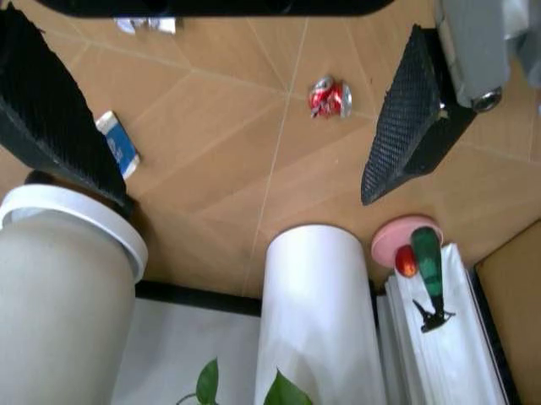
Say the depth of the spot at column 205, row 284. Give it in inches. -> 45.8 inches
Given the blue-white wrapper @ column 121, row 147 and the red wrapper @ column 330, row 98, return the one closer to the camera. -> The red wrapper
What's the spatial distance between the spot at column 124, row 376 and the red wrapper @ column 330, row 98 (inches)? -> 41.3 inches
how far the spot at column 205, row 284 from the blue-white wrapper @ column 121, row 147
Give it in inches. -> 25.1 inches
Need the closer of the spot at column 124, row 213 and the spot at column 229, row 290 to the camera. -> The spot at column 124, row 213
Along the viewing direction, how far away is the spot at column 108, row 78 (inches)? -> 22.5 inches
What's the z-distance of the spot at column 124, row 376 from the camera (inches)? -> 39.8 inches
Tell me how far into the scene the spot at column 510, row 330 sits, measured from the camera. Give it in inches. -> 32.1 inches
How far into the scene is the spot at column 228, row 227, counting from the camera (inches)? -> 35.2 inches
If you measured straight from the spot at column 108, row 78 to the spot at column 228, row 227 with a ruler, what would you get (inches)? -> 18.1 inches
